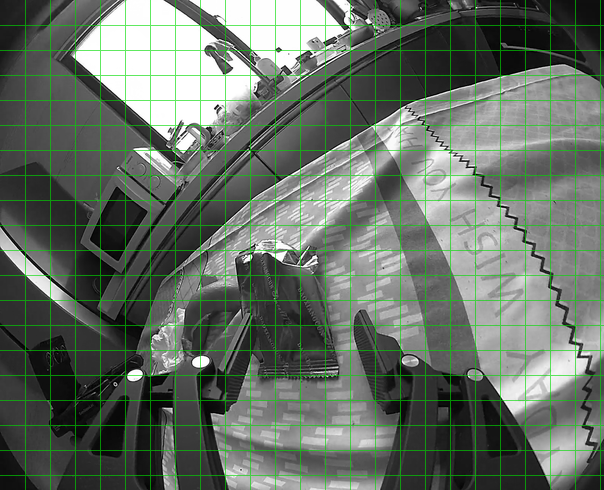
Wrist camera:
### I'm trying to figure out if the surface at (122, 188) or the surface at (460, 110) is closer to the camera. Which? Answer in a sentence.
Of the surface at (460, 110) and the surface at (122, 188), the one nearer the lens is the surface at (460, 110).

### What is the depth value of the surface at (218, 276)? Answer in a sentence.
In camera coordinates, the surface at (218, 276) has a depth of 287 millimeters.

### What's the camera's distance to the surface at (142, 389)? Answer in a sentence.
From the lens, the surface at (142, 389) is about 57 millimeters away.

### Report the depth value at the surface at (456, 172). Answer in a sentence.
The depth at the surface at (456, 172) is 132 millimeters.

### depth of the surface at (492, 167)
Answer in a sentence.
The surface at (492, 167) sits 109 millimeters from the camera.

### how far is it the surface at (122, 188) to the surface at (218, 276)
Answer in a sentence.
The segment joining the surface at (122, 188) and the surface at (218, 276) has a length of 666 millimeters.

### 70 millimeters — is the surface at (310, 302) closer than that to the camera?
no

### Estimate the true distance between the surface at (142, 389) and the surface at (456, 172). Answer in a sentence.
The direct distance between the surface at (142, 389) and the surface at (456, 172) works out to 212 millimeters.

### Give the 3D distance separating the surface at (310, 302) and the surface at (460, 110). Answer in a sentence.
Measured in 3D, the distance from the surface at (310, 302) to the surface at (460, 110) is 242 millimeters.

